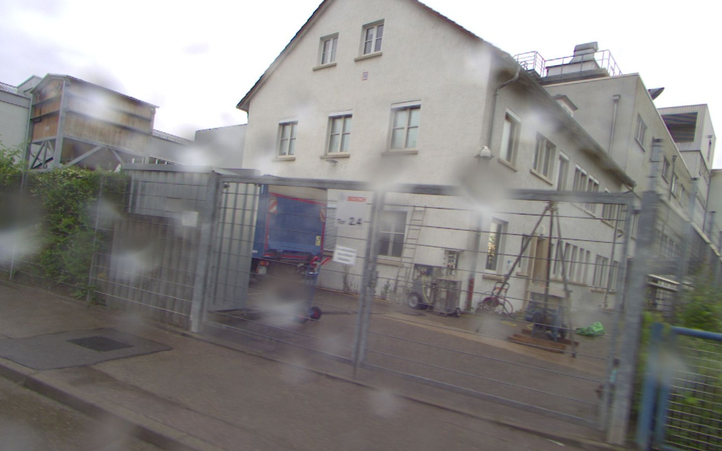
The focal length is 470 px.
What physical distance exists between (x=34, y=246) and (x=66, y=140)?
17.4 feet

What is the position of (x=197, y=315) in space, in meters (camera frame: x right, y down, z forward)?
(-2.29, 1.20, 6.42)

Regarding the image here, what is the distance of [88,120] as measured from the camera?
12698 mm

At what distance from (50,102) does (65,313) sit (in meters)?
8.87

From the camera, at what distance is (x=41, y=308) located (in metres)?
7.22

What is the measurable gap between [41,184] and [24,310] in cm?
298

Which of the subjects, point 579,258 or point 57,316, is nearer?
point 57,316

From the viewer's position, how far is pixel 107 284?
24.9 ft

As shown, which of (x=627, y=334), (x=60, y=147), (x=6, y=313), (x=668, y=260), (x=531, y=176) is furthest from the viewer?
(x=531, y=176)

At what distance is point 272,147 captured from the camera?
1900 cm

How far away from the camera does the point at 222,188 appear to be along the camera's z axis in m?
6.54

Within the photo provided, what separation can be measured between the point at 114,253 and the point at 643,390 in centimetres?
748

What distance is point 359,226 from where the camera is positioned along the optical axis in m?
5.41

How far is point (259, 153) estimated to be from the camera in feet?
64.0

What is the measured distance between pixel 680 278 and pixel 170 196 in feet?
22.8

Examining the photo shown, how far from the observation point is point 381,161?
15.2 m

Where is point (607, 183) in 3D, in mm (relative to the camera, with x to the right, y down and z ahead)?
(11903, -1930, 23023)

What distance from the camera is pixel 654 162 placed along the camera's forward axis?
413cm

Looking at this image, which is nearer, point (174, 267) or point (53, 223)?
point (174, 267)

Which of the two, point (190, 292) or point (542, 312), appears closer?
point (190, 292)

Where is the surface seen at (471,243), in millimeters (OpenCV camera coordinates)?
(3052, 501, 13024)

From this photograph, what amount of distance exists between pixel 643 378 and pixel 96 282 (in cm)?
777

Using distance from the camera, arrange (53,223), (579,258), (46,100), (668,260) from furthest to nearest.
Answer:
(579,258), (46,100), (53,223), (668,260)
